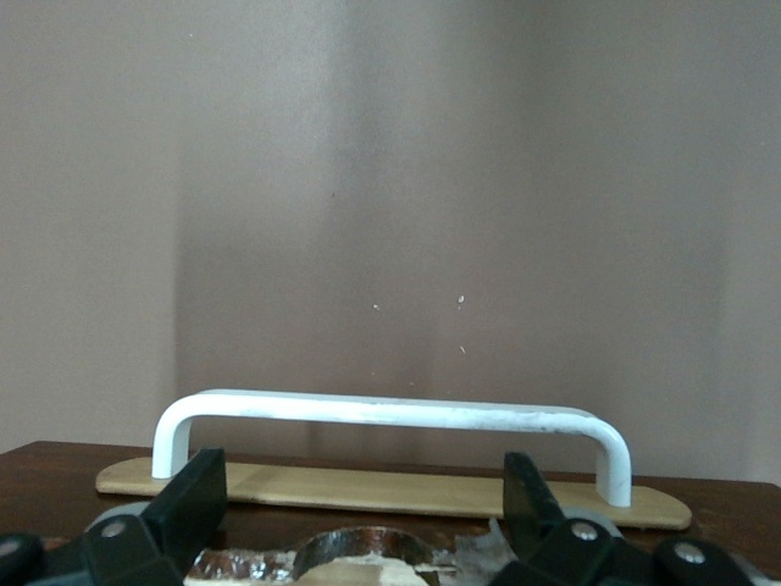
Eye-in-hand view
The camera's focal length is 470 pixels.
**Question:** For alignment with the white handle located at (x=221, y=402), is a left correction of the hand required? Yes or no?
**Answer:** yes

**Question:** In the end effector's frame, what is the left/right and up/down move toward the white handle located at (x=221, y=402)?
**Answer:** left by 54 mm, up by 22 mm

